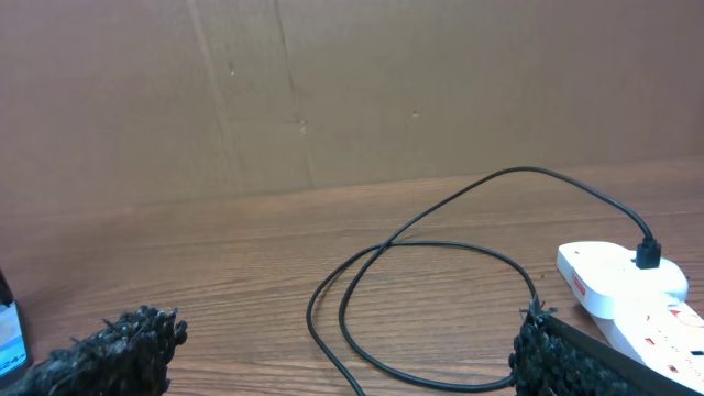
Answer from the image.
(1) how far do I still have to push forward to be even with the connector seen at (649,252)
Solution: 15.3 cm
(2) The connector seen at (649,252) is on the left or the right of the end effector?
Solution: right
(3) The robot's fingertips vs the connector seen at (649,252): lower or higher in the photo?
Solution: lower
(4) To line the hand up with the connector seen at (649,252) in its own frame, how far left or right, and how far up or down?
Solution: right 22.4 cm, down 7.7 cm
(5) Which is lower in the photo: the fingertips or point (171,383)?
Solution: point (171,383)
